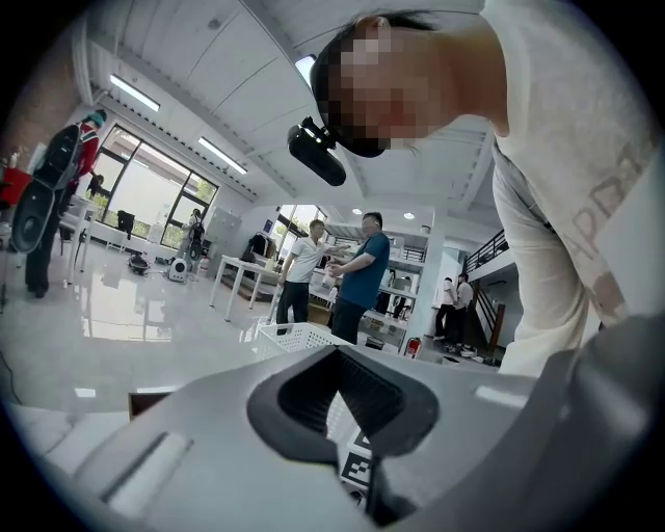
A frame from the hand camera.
[request] Say how far the spot at pixel (407,203) is from the spot at pixel (306,261). Give it in feet. Digits only.
[reply] 7.0
[request] Can you tell how far the spot at pixel (407,203) is from the camera? Give it in feet. Digits only.
[reply] 8.5
[request] In terms of distance to the camera, which is greater: the spot at pixel (268,280) or the spot at pixel (287,318)?
[reply] spot at pixel (268,280)
[request] Does the spot at pixel (310,290) or the spot at pixel (306,261) sit farther from the camera?
[reply] spot at pixel (310,290)
[request] How far is the spot at pixel (280,130) from me, looking through this camera? Give it in feet. Digits only.
[reply] 6.4
[request] Is it more than 2 feet from the camera to the spot at pixel (367,304)? (yes/no)
[reply] Yes.
